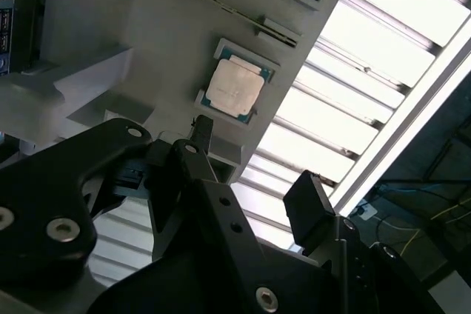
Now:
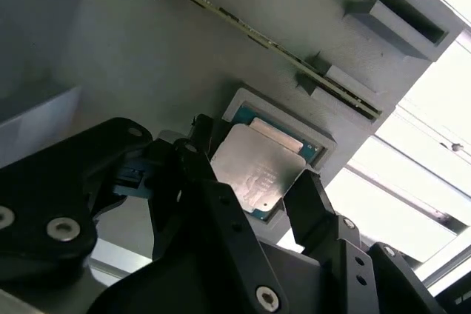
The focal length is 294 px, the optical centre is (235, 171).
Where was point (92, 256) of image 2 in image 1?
hidden
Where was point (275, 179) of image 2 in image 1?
[247, 93]
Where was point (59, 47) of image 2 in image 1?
[121, 25]
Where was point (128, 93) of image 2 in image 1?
[159, 49]
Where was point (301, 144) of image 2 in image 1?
[260, 69]
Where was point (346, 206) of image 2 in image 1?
[301, 117]
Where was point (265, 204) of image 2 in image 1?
[244, 110]
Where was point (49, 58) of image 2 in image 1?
[115, 32]
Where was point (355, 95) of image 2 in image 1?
[282, 34]
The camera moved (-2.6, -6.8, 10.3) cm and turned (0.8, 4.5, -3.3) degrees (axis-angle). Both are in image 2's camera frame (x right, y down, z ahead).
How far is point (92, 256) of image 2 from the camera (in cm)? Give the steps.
Same point in image 1: hidden, so can't triangulate
Estimated depth ≈ 20.7 cm
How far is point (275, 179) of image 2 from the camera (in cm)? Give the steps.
Same point in image 1: (247, 93)
Lens distortion: small
Without the rotation = (247, 93) rotated by (-0.8, -4.5, 3.3) degrees = (228, 98)
Parallax in y = 98 - 179 = -81 px
Pixels from centre = 98 - 171 = -73 px
Depth = (focal length · move down - pixels from centre · move ahead) / parallax = (294 · (-6.8) - (-73) · 10.3) / (-81) = (-1999.2 - (-751.9)) / (-81) = -1247.3 / (-81) = 15.4 cm
